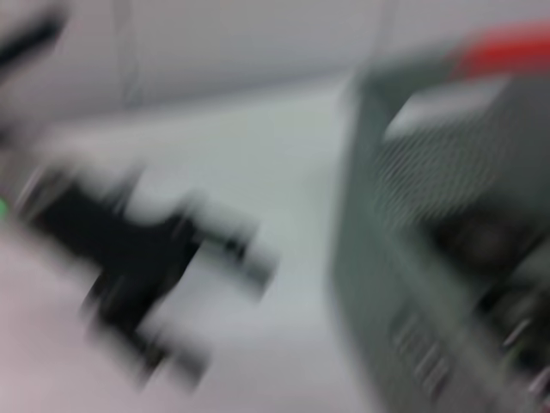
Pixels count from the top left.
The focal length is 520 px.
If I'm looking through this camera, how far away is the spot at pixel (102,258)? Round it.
Around 13 in.
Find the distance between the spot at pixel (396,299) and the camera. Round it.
Around 14 in.
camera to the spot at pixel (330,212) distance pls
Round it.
Around 23 in.
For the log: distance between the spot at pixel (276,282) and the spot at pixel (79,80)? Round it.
Around 16 in.
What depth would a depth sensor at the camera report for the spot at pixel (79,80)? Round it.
Around 28 in.
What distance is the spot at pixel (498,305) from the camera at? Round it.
Around 19 in.
